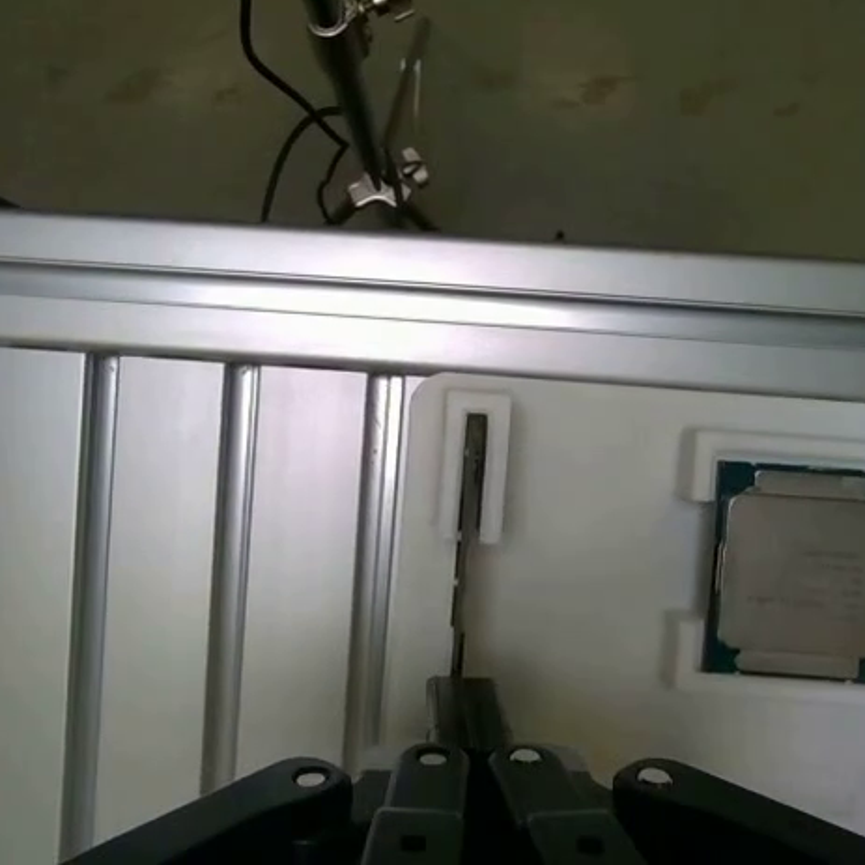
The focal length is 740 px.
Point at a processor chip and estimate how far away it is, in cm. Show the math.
Position in the image: (808, 552)
Opposite edges: (798, 676), (814, 467)
Size in pixels = sqrt((814 - 798)^2 + (676 - 467)^2) = 210 px
Actual size ≈ 5.1 cm
Distance from the camera = focal length * actual size / size in pixels = 740 * 5.1 / 210 = 18.0 cm
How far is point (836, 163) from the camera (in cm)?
103.5
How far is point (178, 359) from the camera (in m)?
0.204
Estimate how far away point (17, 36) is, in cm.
107.5
